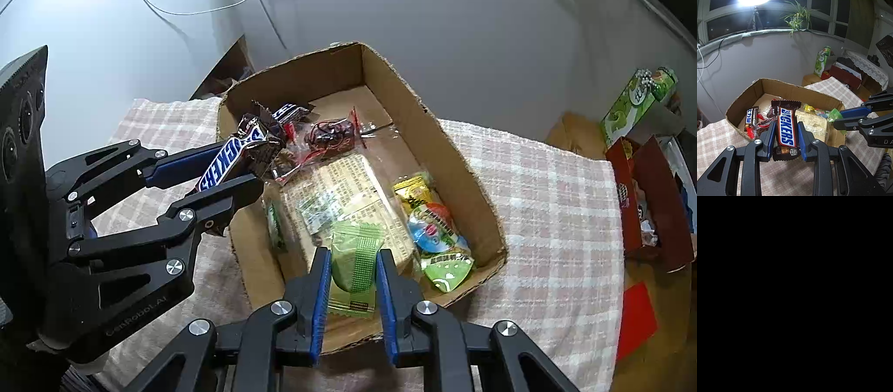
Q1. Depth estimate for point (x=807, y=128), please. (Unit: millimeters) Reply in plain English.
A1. The depth is 190 mm.

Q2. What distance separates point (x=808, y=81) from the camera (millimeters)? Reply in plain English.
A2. It's roughly 861 mm from the lens.

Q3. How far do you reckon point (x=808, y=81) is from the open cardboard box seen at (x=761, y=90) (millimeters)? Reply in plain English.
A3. I'd say 633 mm.

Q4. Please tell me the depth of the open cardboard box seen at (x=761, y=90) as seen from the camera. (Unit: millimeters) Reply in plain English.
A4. I'd say 288 mm.

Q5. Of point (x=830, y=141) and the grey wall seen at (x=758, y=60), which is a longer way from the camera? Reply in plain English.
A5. The grey wall seen at (x=758, y=60) lies farther out.

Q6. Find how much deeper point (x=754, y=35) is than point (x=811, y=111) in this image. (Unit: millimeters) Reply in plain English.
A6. 180 mm.

